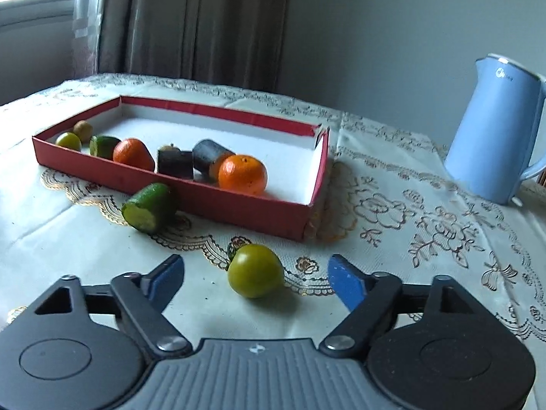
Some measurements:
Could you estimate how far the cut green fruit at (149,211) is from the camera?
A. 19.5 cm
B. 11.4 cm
A. 19.5 cm
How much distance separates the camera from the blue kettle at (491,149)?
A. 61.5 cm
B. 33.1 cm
B. 33.1 cm
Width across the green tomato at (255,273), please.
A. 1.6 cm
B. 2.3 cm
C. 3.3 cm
C. 3.3 cm
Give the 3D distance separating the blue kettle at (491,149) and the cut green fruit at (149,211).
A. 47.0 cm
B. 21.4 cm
A. 47.0 cm
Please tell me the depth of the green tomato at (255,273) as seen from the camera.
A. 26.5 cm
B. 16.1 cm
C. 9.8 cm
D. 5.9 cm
B. 16.1 cm
